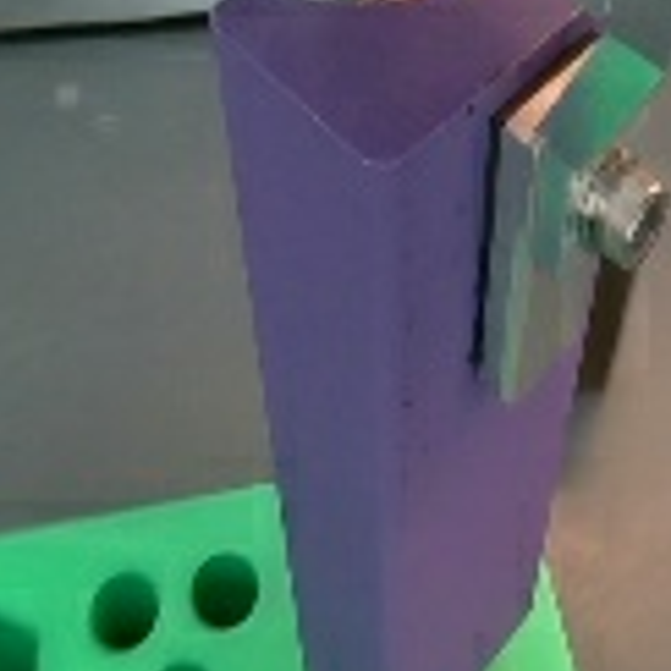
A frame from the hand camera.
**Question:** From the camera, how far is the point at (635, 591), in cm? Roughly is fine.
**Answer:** 32 centimetres

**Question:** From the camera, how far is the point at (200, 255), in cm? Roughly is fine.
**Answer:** 43 centimetres

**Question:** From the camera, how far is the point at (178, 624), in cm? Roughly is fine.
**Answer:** 27 centimetres

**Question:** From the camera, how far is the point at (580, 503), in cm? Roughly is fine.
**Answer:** 35 centimetres

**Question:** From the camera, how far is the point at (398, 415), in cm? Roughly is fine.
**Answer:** 14 centimetres

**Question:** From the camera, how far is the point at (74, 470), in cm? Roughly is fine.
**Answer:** 36 centimetres

